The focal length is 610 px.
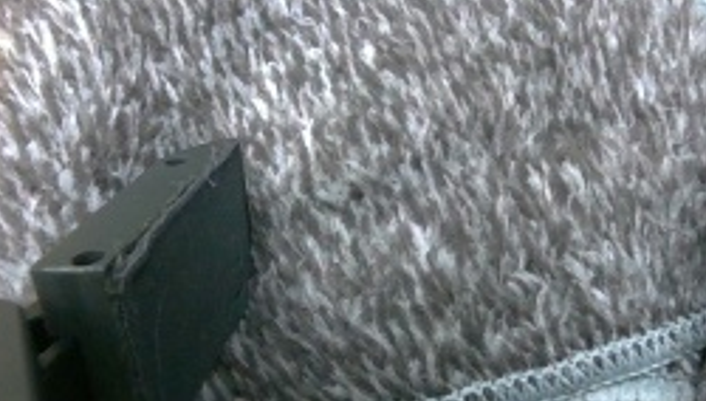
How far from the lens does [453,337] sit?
94 mm

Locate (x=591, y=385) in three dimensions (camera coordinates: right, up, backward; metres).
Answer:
(0.036, -0.028, -0.089)

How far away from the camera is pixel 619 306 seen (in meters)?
0.09

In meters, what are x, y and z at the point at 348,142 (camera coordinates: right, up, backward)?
(0.000, 0.010, -0.103)

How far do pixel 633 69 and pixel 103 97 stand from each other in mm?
91

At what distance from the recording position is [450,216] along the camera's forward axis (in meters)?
0.10

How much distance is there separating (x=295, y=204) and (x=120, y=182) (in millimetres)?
29

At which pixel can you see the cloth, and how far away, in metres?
(444, 103), 0.103 metres

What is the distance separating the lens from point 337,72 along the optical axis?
0.11 meters

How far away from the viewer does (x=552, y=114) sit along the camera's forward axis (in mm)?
101

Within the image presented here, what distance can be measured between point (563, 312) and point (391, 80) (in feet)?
0.16

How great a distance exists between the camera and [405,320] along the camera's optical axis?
0.10 m

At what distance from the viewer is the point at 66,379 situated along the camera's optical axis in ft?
0.23

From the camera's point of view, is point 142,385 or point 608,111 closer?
point 142,385

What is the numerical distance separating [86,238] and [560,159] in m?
0.07

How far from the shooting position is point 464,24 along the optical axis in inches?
4.26
